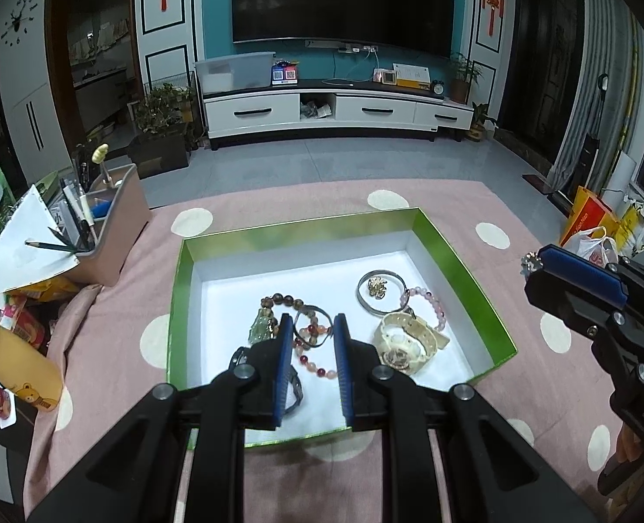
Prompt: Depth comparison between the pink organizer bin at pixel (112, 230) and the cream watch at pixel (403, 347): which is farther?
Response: the pink organizer bin

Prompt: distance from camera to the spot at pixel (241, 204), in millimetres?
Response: 421 millimetres

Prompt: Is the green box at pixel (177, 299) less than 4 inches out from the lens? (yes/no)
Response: no

